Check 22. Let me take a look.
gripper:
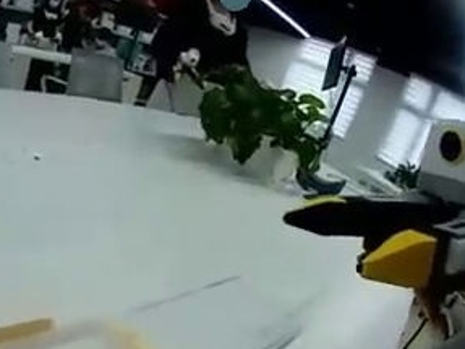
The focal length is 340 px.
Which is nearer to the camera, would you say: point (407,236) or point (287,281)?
point (407,236)

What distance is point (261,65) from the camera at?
6.23 meters

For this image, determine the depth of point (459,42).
3.87 meters

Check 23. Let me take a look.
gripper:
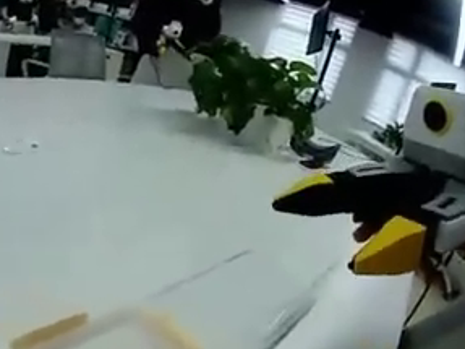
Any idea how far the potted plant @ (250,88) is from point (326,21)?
1.66 meters

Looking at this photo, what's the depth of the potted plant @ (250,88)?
0.83 meters

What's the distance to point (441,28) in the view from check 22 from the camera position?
3.88 meters

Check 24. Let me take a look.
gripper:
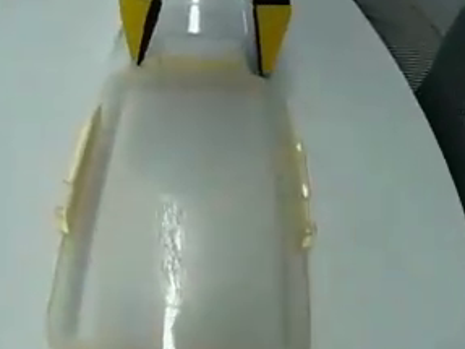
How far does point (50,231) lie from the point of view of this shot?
0.14 meters

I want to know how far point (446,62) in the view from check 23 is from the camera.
4.51 meters

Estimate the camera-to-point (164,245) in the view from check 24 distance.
0.15 meters

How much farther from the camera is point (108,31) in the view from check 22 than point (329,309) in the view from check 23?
4.30 meters

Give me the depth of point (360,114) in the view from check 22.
5.43 meters

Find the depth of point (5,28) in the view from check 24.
0.25 meters

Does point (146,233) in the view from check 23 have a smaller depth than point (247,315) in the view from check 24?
no

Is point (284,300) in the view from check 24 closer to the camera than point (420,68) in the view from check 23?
yes

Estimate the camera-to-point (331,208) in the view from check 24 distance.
0.17 meters

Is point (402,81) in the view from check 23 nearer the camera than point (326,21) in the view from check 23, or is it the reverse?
point (326,21) in the view from check 23

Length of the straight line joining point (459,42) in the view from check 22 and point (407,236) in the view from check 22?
5.28 meters

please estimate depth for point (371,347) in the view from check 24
0.13 meters

